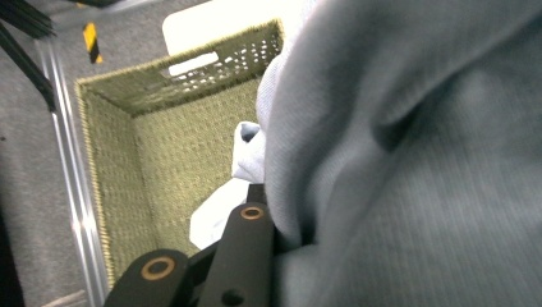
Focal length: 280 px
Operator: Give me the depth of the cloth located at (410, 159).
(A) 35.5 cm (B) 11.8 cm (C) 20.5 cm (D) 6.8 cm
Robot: D
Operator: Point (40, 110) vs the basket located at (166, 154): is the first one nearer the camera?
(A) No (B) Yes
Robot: A
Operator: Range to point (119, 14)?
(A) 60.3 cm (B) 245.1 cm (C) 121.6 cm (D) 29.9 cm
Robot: C
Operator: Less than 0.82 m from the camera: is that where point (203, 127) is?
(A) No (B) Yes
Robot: B
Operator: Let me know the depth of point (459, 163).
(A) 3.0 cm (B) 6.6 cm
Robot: B
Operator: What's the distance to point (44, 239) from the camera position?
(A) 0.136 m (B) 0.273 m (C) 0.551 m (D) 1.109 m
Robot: D
